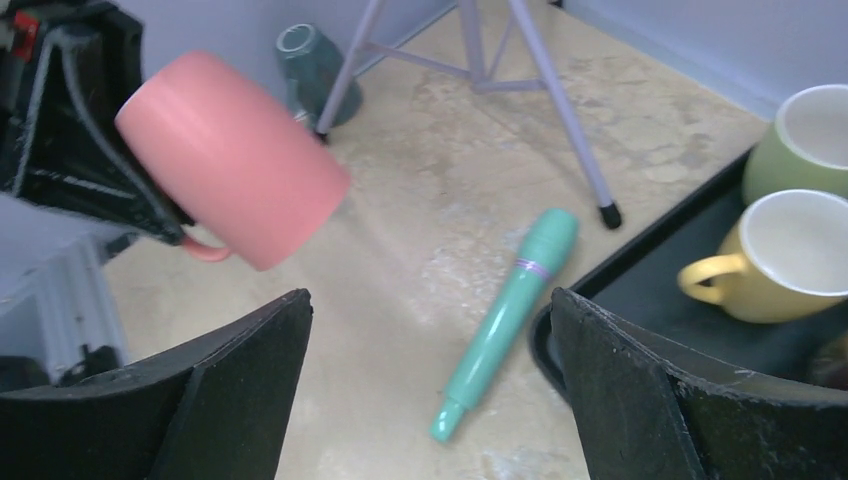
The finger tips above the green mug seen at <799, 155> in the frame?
No.

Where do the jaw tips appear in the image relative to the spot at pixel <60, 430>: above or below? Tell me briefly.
The jaw tips appear above the spot at pixel <60, 430> in the image.

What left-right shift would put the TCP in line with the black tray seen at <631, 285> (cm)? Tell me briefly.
Just about 19cm to the right.

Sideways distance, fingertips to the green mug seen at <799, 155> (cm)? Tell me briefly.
Looks like 27cm to the right.

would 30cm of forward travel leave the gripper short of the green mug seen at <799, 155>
no

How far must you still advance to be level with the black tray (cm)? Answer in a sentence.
That'd be 17cm.

